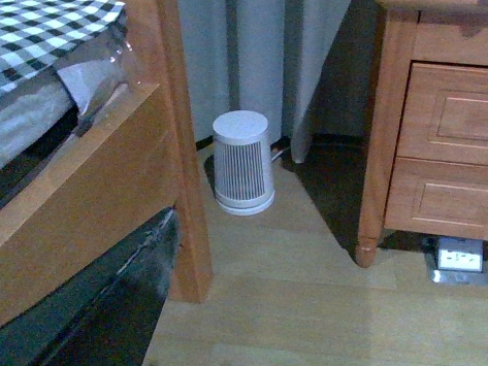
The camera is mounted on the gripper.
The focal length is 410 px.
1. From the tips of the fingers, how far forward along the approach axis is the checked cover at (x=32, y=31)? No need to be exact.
Approximately 0.25 meters
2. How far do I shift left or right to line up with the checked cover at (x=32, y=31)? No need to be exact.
Left: 0.22 meters
